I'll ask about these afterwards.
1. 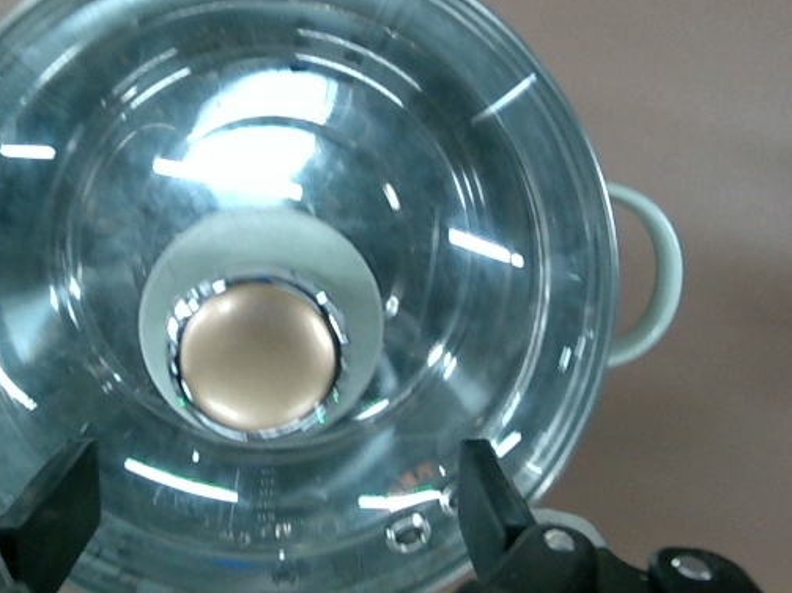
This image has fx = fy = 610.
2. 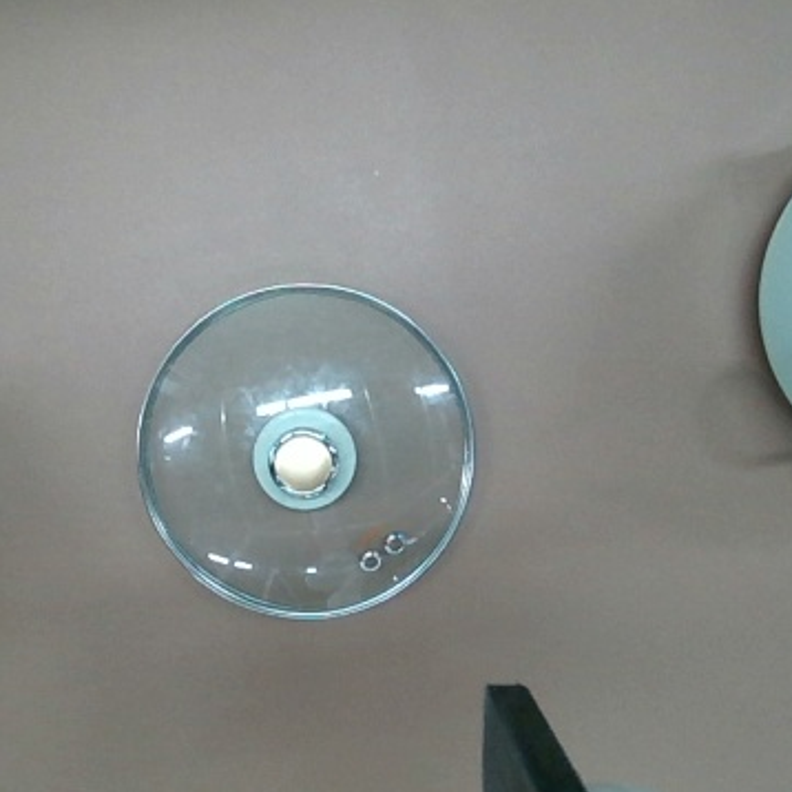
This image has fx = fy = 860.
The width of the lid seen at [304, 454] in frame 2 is 9.4 in.
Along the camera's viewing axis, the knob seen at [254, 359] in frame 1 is 5.9 in out.
